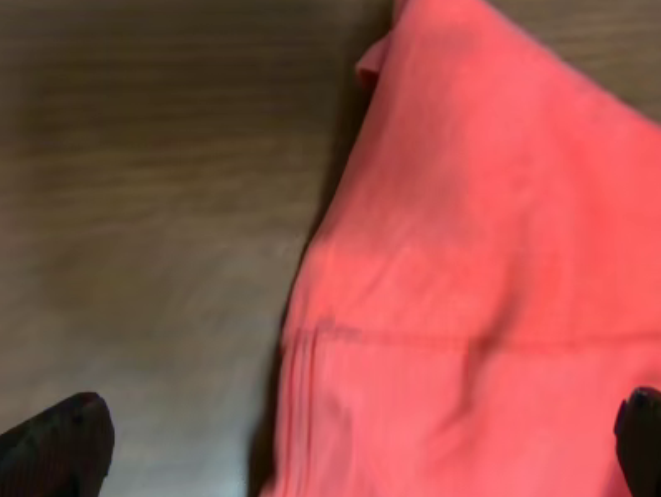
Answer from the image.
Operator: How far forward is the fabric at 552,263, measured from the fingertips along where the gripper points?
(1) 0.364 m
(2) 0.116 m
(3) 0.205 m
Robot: 2
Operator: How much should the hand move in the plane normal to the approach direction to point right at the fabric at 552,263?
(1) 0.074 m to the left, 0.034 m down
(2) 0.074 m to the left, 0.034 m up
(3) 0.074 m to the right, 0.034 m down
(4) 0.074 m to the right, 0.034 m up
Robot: 3
